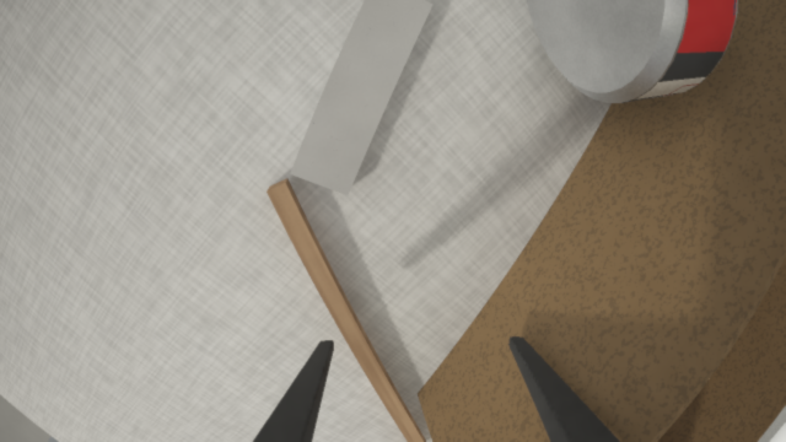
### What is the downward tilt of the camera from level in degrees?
69

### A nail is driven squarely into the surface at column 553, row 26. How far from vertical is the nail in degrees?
90

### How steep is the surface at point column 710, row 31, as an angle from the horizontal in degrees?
26

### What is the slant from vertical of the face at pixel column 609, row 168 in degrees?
0

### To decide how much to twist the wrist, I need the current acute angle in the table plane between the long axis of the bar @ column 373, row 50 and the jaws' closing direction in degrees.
65

